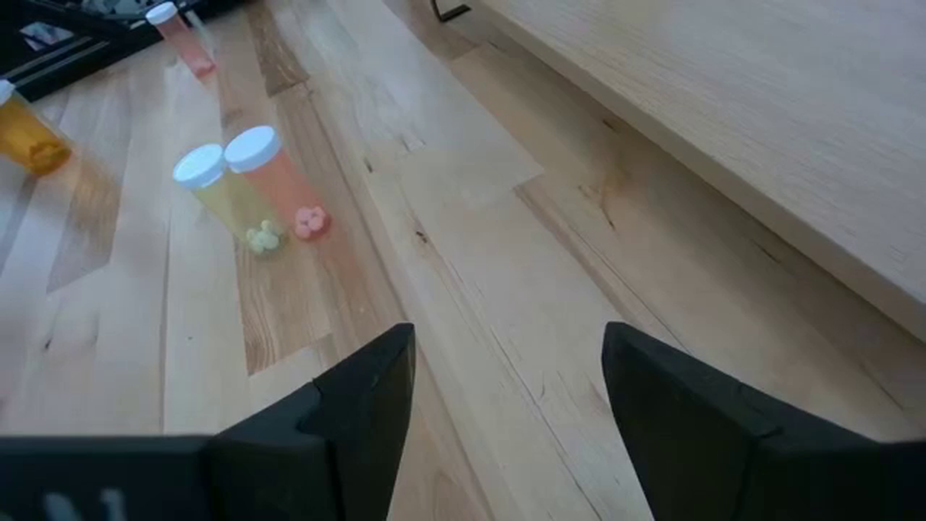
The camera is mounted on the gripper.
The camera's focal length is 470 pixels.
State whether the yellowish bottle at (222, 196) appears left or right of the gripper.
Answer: left
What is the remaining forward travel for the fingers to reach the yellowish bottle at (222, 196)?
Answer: 0.138 meters along the approach axis.
